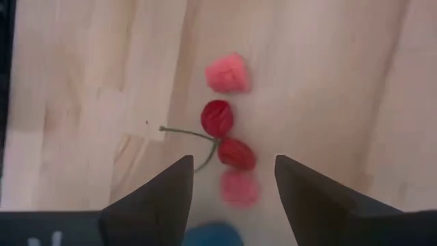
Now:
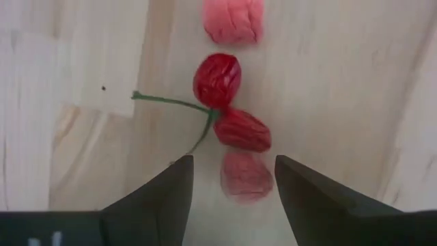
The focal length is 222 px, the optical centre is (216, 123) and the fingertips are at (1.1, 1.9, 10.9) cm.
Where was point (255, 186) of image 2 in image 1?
[243, 196]
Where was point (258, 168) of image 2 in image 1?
[246, 182]
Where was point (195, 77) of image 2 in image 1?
[202, 116]
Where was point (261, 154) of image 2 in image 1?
[249, 171]
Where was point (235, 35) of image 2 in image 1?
[225, 88]
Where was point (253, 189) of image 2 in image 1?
[242, 198]
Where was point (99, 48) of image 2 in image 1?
[145, 96]
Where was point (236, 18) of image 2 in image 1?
[224, 78]
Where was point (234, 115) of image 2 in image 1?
[229, 143]
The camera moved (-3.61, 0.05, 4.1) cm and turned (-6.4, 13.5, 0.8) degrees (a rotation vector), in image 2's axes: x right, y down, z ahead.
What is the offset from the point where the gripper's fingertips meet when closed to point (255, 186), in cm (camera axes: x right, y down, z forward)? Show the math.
In image 1: (243, 196)
Lens distortion: small
Corrected for the turn = (243, 196) rotated by (6.4, -13.5, -0.8) degrees = (191, 169)
Parallax in x = 191 − 255 = -64 px
Pixels from centre = 191 − 216 = -25 px
Depth = (focal length × move right − pixels from centre × move ahead) ÷ parallax = (222 × (-3.61) − (-25) × 4.1) ÷ (-64) = (-801.42 − (-102.5)) ÷ (-64) = -698.92 ÷ (-64) = 10.9 cm
Right of the camera = (x − centre x) × depth ÷ focal length = (255 − 216) × 10.9 ÷ 222 = 1.9 cm
Down from the camera = (y − centre y) × depth ÷ focal length = (186 − 123) × 10.9 ÷ 222 = 3.1 cm
Offset = (right, down, depth) − fingertips = (1.9, 3.1, 10.9) − (1.1, 1.9, 10.9) = (0.8, 1.2, 0.0) cm
Between the fingers? maybe
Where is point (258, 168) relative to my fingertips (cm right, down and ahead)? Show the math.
In image 1: (246, 182)
Lens distortion: small
Corrected for the turn = (246, 182) rotated by (6.4, -13.5, -0.8) degrees = (194, 156)
Parallax in x = 194 − 258 = -64 px
Pixels from centre = 194 − 216 = -22 px
Depth = (focal length × move right − pixels from centre × move ahead) ÷ parallax = (222 × (-3.61) − (-22) × 4.1) ÷ (-64) = (-801.42 − (-90.2)) ÷ (-64) = -711.22 ÷ (-64) = 11.1 cm
Right of the camera = (x − centre x) × depth ÷ focal length = (258 − 216) × 11.1 ÷ 222 = 2.1 cm
Down from the camera = (y − centre y) × depth ÷ focal length = (168 − 123) × 11.1 ÷ 222 = 2.2 cm
Offset = (right, down, depth) − fingertips = (2.1, 2.2, 11.1) − (1.1, 1.9, 10.9) = (1.0, 0.3, 0.2) cm
Between the fingers? yes
